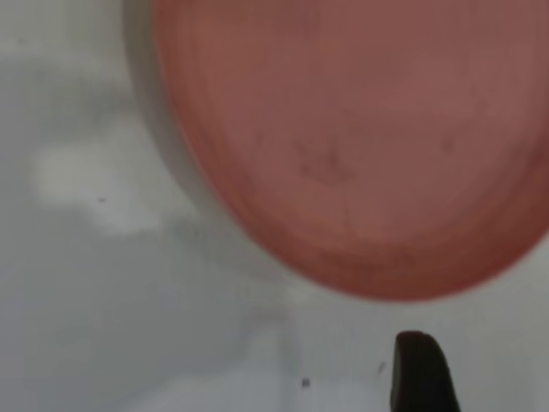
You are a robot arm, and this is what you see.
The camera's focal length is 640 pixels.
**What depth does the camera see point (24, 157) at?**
0.215 m

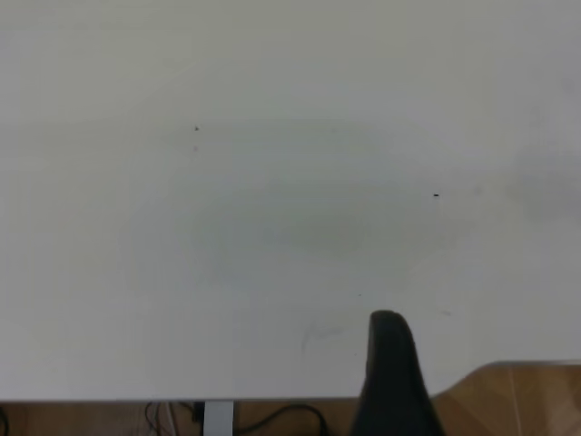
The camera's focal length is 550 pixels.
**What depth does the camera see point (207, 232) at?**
0.454 m

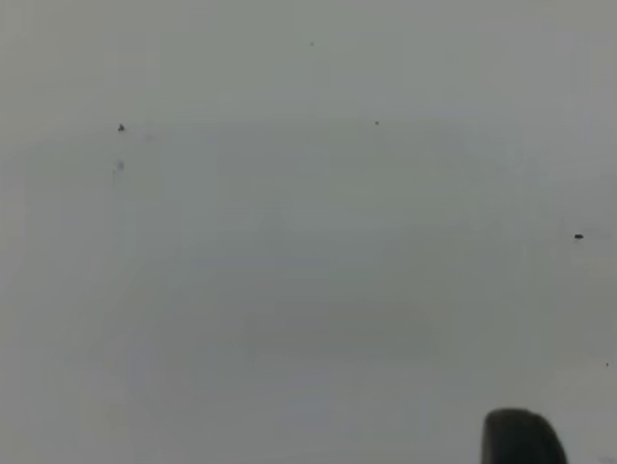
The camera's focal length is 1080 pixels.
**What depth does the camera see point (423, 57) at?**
0.514 m

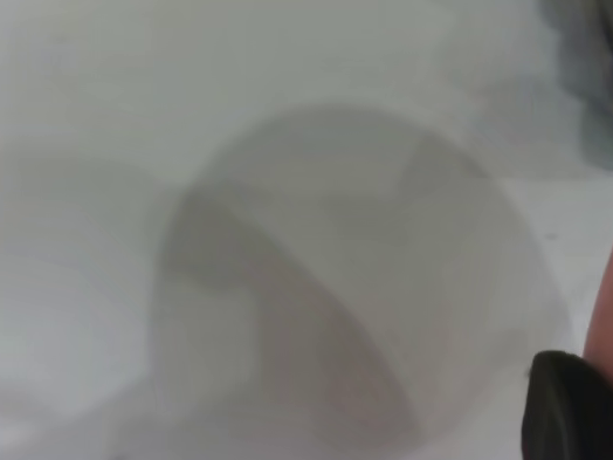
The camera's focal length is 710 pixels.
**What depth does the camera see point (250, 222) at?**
0.228 m

